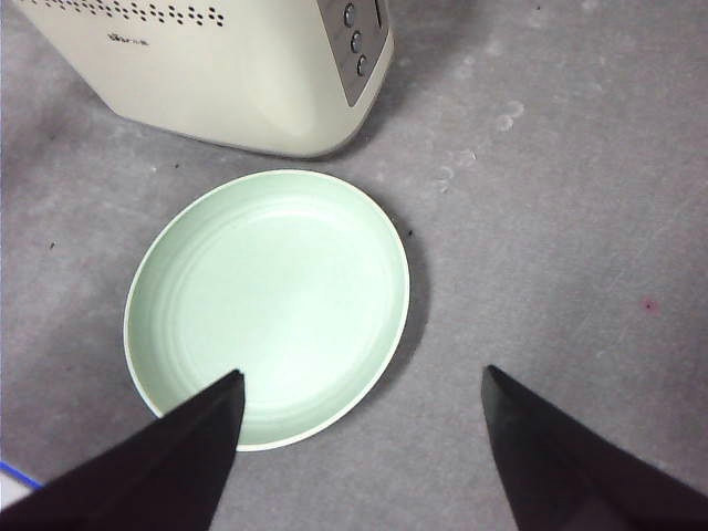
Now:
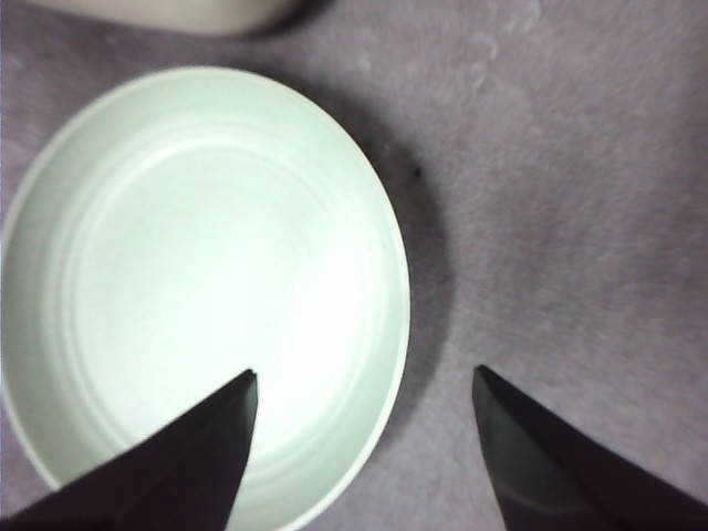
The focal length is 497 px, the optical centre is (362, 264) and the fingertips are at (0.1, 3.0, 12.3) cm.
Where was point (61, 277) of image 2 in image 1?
[172, 290]
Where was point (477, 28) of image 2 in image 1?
[442, 163]
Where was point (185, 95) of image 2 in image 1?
[278, 183]
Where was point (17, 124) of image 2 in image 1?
[148, 203]
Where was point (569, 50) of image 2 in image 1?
[490, 175]
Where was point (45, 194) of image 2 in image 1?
[172, 240]
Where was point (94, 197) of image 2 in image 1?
[205, 242]
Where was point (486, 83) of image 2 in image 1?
[448, 189]
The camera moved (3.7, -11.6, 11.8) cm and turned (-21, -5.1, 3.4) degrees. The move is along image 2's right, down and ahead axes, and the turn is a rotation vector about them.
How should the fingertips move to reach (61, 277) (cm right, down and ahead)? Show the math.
Match in image 1: (172, 290)
Lens distortion: small
Corrected for the turn = (172, 290) rotated by (21, 5.1, -3.4) degrees = (211, 115)
Parallax in y = 115 - 277 = -162 px
Pixels from centre = 115 - 264 = -149 px
Depth = (focal length * move down - pixels from centre * move ahead) / parallax = (497 * (-11.6) - (-149) * 11.8) / (-162) = (-5765.2 - (-1758.2)) / (-162) = -4007 / (-162) = 24.7 cm
Right of the camera = (x - centre x) * depth / focal length = (61 - 362) * 24.7 / 497 = -15.0 cm
Down from the camera = (y - centre y) * depth / focal length = (277 - 264) * 24.7 / 497 = 0.6 cm
Offset = (right, down, depth) - fingertips = (-15.0, 0.6, 24.7) - (0.1, 3.0, 12.3) = (-15.1, -2.4, 12.4) cm
Would the fingertips close on that exact spot? no
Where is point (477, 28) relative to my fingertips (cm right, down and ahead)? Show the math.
Match in image 1: (442, 163)
Lens distortion: small
Corrected for the turn = (442, 163) rotated by (21, 5.1, -3.4) degrees = (493, -64)
Parallax in y = -64 - 28 = -92 px
Pixels from centre = -64 - 264 = -328 px
Depth = (focal length * move down - pixels from centre * move ahead) / parallax = (497 * (-11.6) - (-328) * 11.8) / (-92) = (-5765.2 - (-3870.4)) / (-92) = -1894.8 / (-92) = 20.6 cm
Right of the camera = (x - centre x) * depth / focal length = (477 - 362) * 20.6 / 497 = 4.8 cm
Down from the camera = (y - centre y) * depth / focal length = (28 - 264) * 20.6 / 497 = -9.8 cm
Offset = (right, down, depth) - fingertips = (4.8, -9.8, 20.6) - (0.1, 3.0, 12.3) = (4.7, -12.8, 8.3) cm
Would the fingertips close on that exact spot? no
